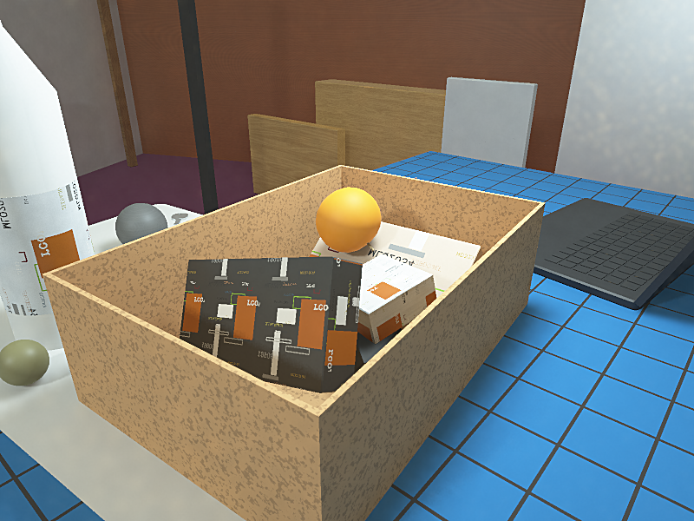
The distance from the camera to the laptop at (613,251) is 67 cm.
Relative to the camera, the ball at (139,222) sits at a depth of 66 cm.
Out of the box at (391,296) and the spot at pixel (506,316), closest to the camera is the box at (391,296).
